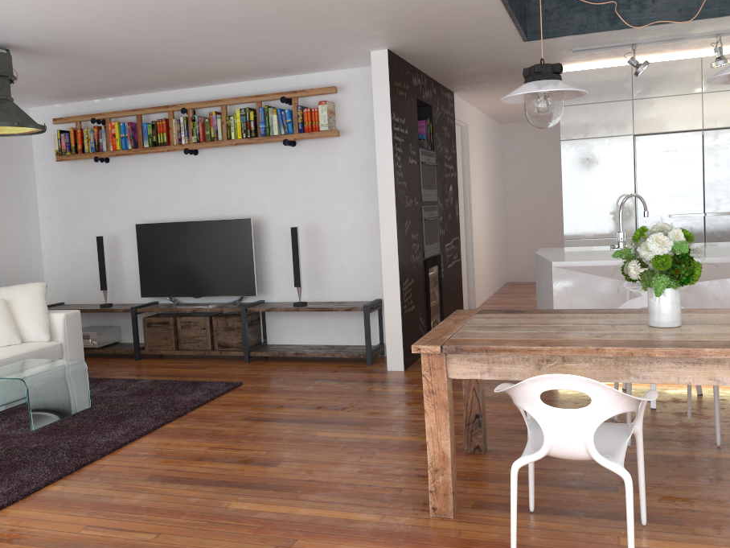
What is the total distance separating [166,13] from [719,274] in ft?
12.4

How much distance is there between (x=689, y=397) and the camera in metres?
4.03

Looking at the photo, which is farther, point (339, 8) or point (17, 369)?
point (17, 369)

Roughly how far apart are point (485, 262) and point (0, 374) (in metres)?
6.29

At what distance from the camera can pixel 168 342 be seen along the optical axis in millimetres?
6597

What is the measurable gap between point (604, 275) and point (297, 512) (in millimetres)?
2710

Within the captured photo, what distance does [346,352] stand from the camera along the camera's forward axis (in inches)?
239

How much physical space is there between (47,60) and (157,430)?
285 centimetres

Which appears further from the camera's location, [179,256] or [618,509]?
[179,256]

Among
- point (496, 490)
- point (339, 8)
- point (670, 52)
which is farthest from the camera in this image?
point (670, 52)

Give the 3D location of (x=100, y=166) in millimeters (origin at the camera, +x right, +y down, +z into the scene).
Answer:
(-2613, -1066, 7042)

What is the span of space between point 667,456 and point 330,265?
3.49 m

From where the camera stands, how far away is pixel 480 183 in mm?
9259

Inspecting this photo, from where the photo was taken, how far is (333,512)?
3.10 m

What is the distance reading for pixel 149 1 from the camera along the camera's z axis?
12.9 feet

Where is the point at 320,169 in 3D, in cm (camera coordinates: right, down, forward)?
(-40, -93, 630)

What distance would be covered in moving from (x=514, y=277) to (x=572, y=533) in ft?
28.8

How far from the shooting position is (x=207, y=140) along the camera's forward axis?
6.47m

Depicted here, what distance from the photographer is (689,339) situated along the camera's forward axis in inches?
107

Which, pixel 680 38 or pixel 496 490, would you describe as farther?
pixel 680 38

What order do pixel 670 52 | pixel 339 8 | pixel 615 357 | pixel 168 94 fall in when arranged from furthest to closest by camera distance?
pixel 168 94 > pixel 670 52 > pixel 339 8 > pixel 615 357

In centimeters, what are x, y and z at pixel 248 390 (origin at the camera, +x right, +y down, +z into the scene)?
(-86, 87, 531)

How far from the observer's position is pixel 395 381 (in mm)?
5361
